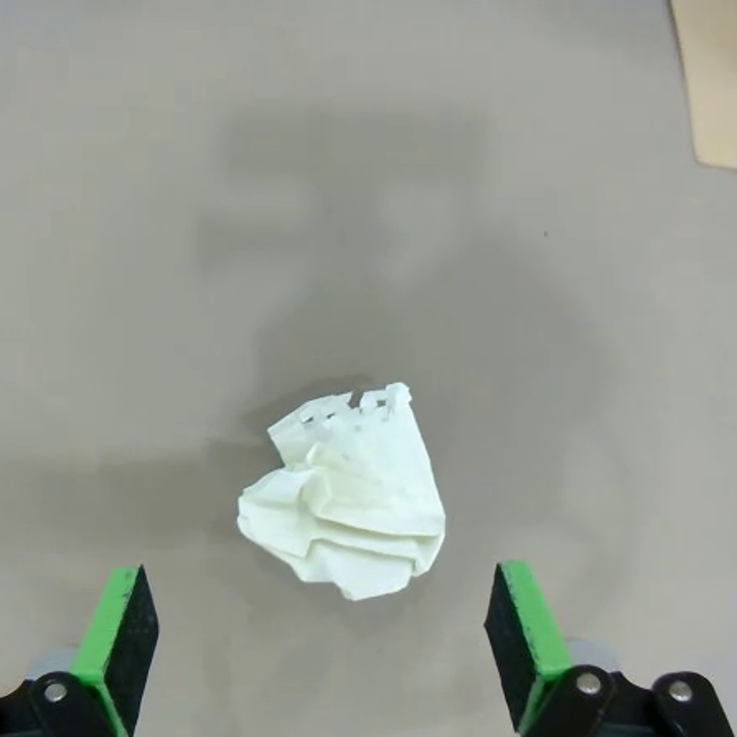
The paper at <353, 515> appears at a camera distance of 174 millimetres.
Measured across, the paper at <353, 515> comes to 60 millimetres.
